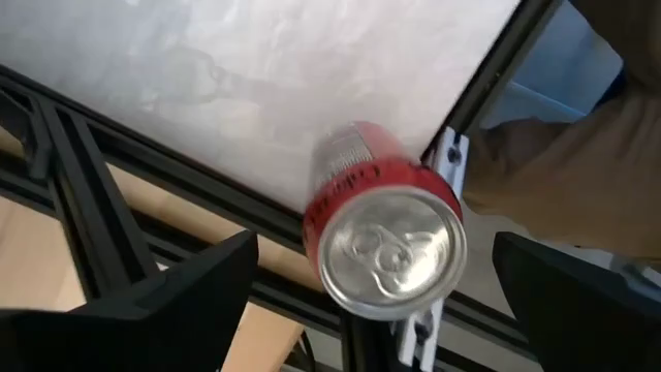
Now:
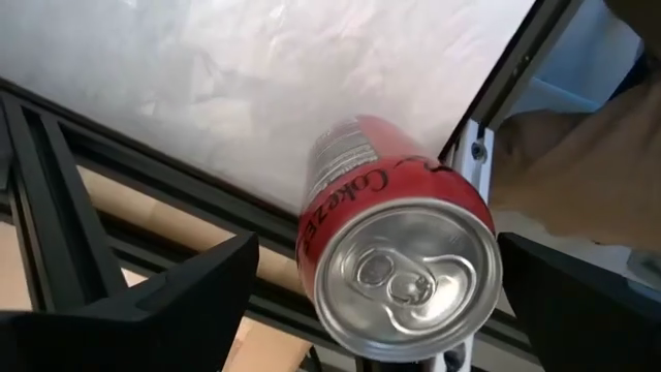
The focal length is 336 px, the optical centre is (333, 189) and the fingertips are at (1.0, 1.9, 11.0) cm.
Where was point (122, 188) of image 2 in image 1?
[140, 182]
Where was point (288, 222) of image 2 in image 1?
[289, 217]
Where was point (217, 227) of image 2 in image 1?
[228, 221]
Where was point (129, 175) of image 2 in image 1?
[147, 170]
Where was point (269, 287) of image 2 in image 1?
[268, 275]
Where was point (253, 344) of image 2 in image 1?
[253, 326]
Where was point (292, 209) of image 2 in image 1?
[292, 205]
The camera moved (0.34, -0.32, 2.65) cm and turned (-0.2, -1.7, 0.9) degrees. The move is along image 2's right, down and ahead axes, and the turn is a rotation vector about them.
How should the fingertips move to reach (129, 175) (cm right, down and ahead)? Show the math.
Match in image 1: (147, 170)
Lens distortion: small
Without the rotation = (147, 170) rotated by (0.2, 1.7, -0.9) degrees = (160, 172)
Disparity in x = 160 − 129 = 31 px
Pixels from centre = 160 − 333 = -173 px
Depth = (focal length × move right − pixels from centre × move ahead) / disparity = (336 × 0.34 − (-173) × 2.65) / 31 = (114.24 − (-458.45)) / 31 = 572.69 / 31 = 18.5 cm
Right of the camera ≈ -11.4 cm
Down from the camera ≈ -0.8 cm
From the fingertips = (right, down, depth) − fingertips = (-11.4, -0.8, 18.5) − (1.0, 1.9, 11.0) = (-12.4, -2.7, 7.5) cm
Between the fingers? no
